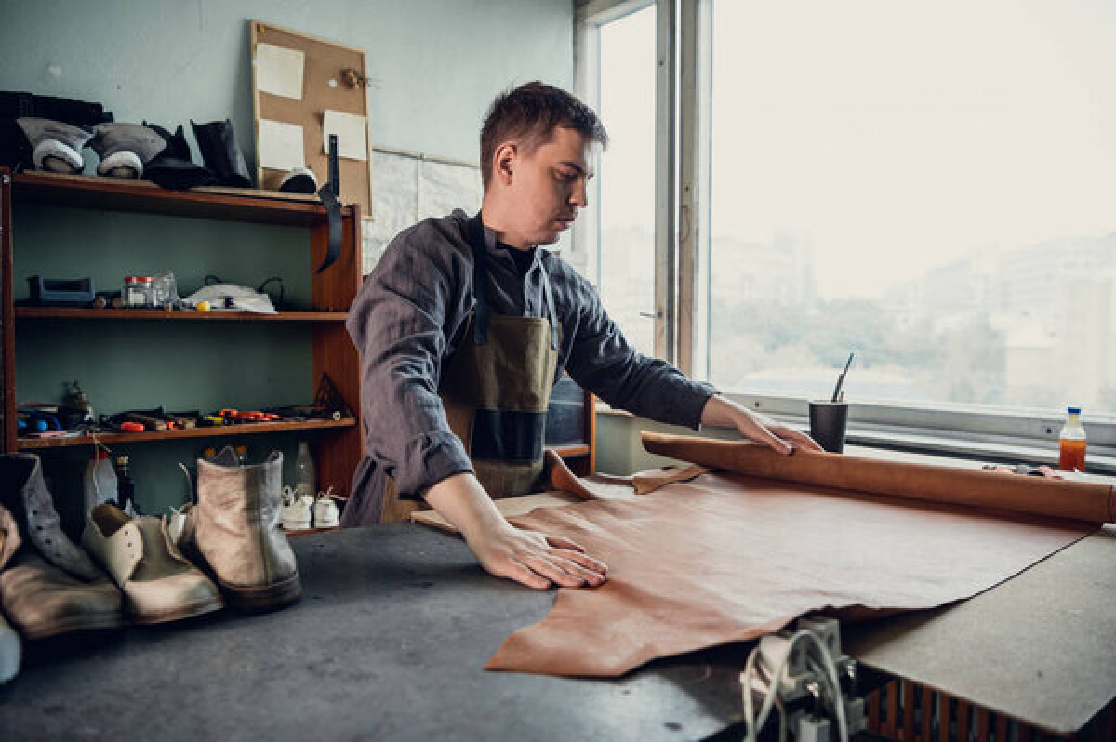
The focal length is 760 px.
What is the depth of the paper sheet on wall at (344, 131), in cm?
296.5
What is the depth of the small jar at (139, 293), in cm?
235.2
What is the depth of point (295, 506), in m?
2.62
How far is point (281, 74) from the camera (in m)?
2.82
